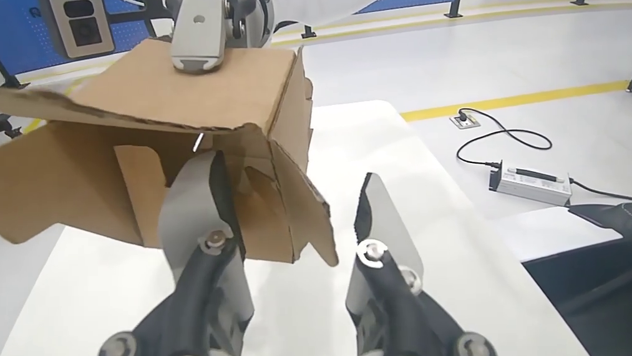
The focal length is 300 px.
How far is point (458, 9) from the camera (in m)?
3.035
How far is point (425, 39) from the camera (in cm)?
257.6
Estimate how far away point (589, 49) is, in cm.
207.2
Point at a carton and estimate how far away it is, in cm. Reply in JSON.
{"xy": [100, 168], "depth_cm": 12.1}
